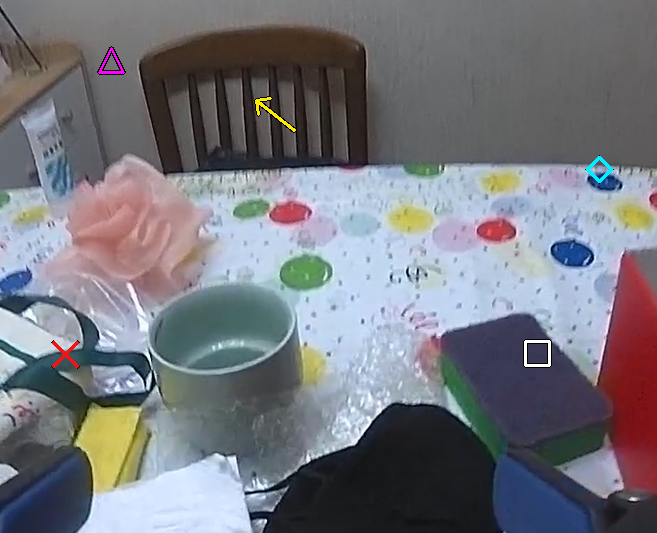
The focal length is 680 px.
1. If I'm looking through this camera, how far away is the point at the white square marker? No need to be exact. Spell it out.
Four hundred nine millimetres
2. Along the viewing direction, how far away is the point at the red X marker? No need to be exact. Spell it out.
Three hundred ninety-eight millimetres
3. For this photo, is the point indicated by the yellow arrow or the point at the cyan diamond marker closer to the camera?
The point at the cyan diamond marker
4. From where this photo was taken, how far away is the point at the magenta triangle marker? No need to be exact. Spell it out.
One thousand three hundred fifteen millimetres
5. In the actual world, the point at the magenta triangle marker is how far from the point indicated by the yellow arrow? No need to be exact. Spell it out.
Three hundred nine millimetres
